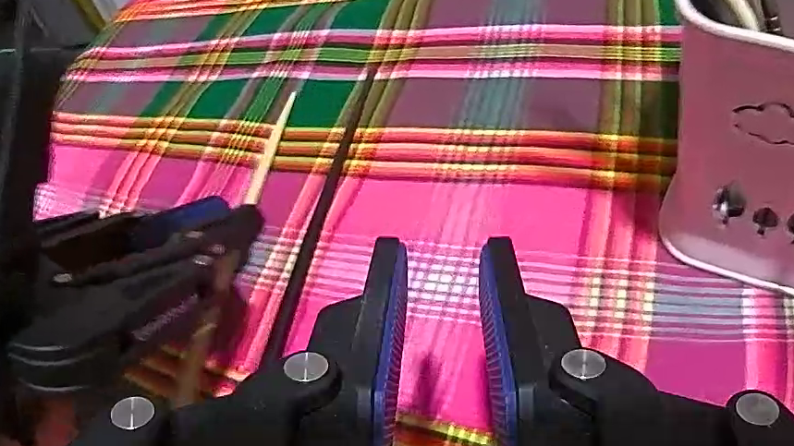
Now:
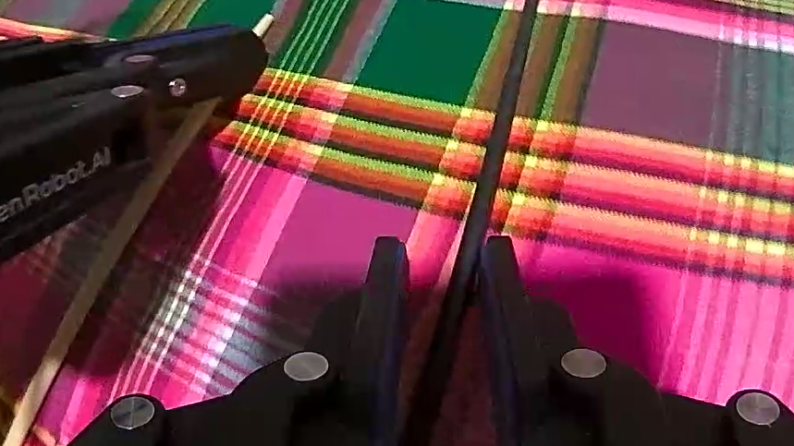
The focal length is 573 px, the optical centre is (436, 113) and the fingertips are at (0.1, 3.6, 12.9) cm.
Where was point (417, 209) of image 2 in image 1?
[307, 174]
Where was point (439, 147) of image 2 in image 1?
[319, 147]
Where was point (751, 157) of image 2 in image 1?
[470, 128]
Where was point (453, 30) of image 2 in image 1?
[331, 94]
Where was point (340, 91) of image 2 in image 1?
[274, 129]
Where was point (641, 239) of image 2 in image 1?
[409, 172]
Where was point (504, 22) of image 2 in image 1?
[356, 87]
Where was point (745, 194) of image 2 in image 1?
[463, 144]
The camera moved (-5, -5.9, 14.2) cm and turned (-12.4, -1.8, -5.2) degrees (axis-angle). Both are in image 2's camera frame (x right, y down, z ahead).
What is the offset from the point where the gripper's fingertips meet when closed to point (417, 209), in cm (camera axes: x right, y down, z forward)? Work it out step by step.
In image 1: (307, 174)
Lens distortion: small
With the camera's turn undone = (307, 174) rotated by (12.4, 1.8, 5.2) degrees = (326, 39)
Parallax in y = 39 - 209 = -170 px
Pixels from centre = 39 - 113 = -74 px
Depth = (focal length * move down - pixels from centre * move ahead) / parallax = (573 * (-5.9) - (-74) * 14.2) / (-170) = (-3380.7 - (-1050.8)) / (-170) = -2329.9 / (-170) = 13.7 cm
Right of the camera = (x - centre x) * depth / focal length = (417 - 436) * 13.7 / 573 = -0.5 cm
Down from the camera = (y - centre y) * depth / focal length = (209 - 113) * 13.7 / 573 = 2.3 cm
From the fingertips = (right, down, depth) - fingertips = (-0.5, 2.3, 13.7) - (0.1, 3.6, 12.9) = (-0.6, -1.3, 0.8) cm
Would closing now pinch that exact spot? maybe
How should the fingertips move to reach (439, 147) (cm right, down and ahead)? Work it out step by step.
In image 1: (319, 147)
Lens distortion: small
With the camera's turn undone = (319, 147) rotated by (12.4, 1.8, 5.2) degrees = (339, 12)
Parallax in y = 12 - 147 = -135 px
Pixels from centre = 12 - 113 = -101 px
Depth = (focal length * move down - pixels from centre * move ahead) / parallax = (573 * (-5.9) - (-101) * 14.2) / (-135) = (-3380.7 - (-1434.2)) / (-135) = -1946.5 / (-135) = 14.4 cm
Right of the camera = (x - centre x) * depth / focal length = (439 - 436) * 14.4 / 573 = 0.1 cm
Down from the camera = (y - centre y) * depth / focal length = (147 - 113) * 14.4 / 573 = 0.9 cm
From the fingertips = (right, down, depth) - fingertips = (0.1, 0.9, 14.4) - (0.1, 3.6, 12.9) = (0.0, -2.7, 1.5) cm
Would closing now pinch that exact spot? no
